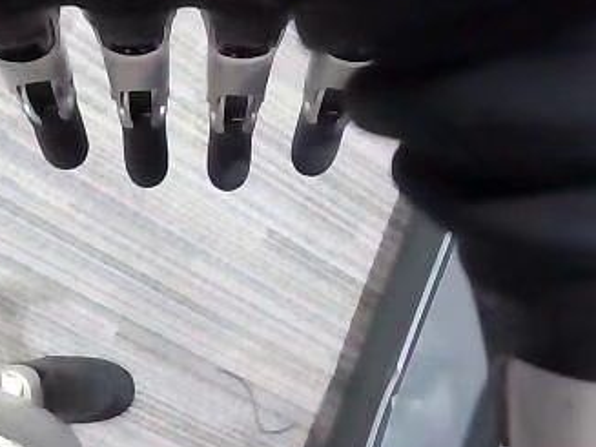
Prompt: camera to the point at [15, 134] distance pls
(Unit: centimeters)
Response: 55

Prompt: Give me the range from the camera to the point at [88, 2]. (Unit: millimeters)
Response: 92

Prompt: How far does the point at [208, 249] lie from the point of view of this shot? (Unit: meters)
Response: 0.62

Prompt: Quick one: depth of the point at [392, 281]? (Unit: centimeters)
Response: 69

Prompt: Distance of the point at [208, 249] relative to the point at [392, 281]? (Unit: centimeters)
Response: 23

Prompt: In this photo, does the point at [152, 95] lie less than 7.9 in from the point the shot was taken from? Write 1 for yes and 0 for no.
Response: 1

